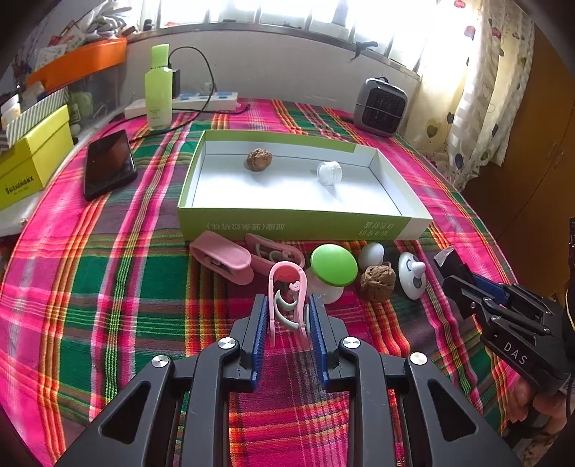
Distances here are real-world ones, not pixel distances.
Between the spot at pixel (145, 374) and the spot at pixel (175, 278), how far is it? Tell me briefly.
It comes to 0.100 meters.

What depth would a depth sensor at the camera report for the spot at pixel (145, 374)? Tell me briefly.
0.054 meters or so.

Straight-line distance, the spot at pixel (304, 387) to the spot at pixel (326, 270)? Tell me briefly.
Close to 0.077 meters.

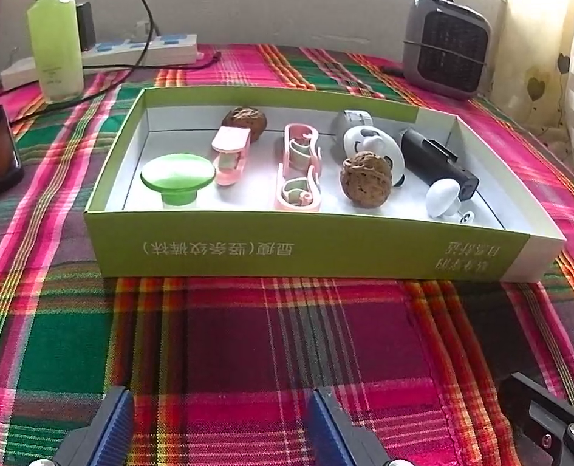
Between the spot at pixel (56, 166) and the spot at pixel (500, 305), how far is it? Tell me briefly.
It comes to 0.281 meters.

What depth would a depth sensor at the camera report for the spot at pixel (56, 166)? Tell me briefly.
0.216 meters or so.

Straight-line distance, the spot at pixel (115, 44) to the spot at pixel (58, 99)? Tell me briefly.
Close to 0.147 meters.

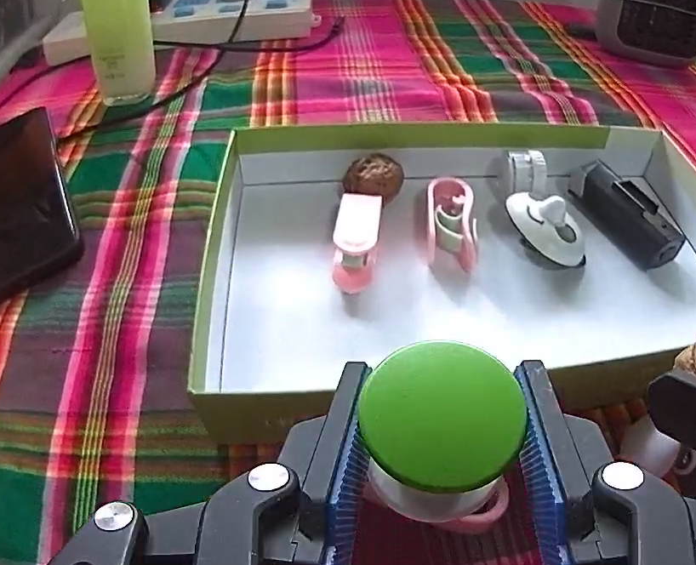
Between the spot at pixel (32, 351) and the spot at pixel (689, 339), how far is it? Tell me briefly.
It comes to 0.293 meters.

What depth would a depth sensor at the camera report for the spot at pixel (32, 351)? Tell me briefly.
0.202 meters or so.

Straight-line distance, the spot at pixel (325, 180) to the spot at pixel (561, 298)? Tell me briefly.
Close to 0.131 meters.

